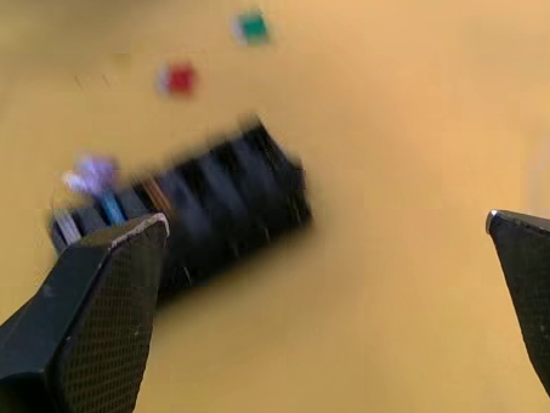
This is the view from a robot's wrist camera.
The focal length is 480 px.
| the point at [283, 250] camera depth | 19 cm |
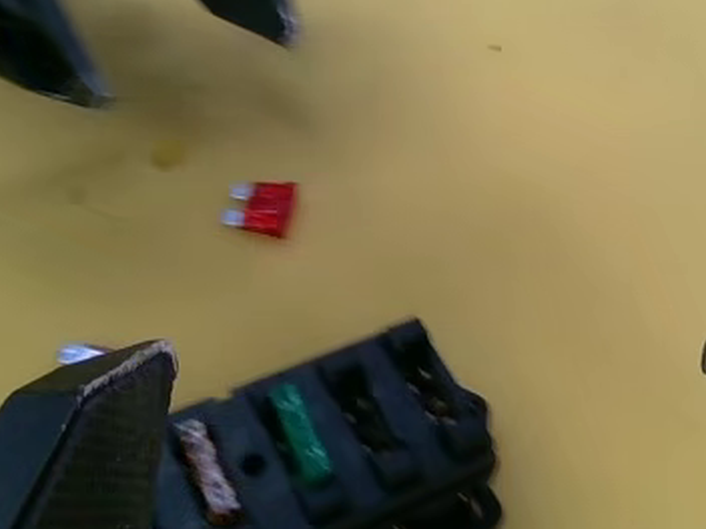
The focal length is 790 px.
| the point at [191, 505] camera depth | 14 cm |
